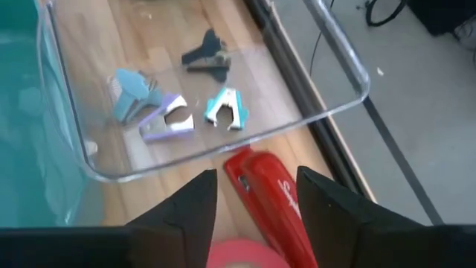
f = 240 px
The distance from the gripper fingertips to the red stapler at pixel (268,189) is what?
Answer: About 10.1 cm from the red stapler at pixel (268,189).
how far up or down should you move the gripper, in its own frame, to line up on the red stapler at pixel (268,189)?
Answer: For the arm to point straight at the red stapler at pixel (268,189), its up/down shift in the gripper's own frame is 5.9 cm down.
